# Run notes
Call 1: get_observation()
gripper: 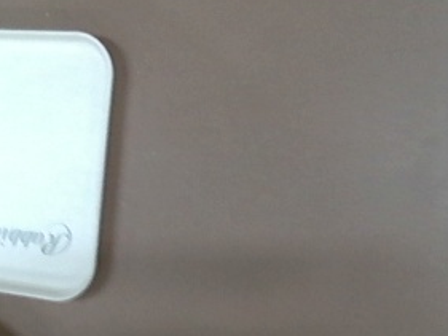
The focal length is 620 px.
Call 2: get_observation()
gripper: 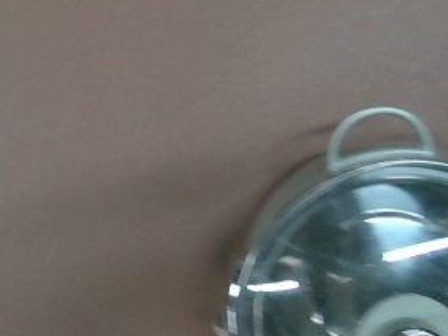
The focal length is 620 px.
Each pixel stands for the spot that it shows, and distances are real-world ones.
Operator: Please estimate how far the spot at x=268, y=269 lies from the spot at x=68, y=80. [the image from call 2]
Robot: Straight line: 0.263 m.
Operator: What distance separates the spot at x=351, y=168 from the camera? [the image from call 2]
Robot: It's roughly 0.447 m from the lens.
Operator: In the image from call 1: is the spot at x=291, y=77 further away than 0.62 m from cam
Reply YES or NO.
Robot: NO
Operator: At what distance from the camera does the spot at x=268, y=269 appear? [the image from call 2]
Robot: The spot at x=268, y=269 sits about 0.451 m away.
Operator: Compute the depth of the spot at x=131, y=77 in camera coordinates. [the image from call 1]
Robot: About 0.501 m.
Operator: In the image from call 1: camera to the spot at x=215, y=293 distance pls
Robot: The depth is 0.472 m.
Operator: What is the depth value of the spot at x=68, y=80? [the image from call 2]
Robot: Looks like 0.571 m.
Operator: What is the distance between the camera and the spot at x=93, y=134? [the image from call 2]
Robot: Its depth is about 0.574 m.
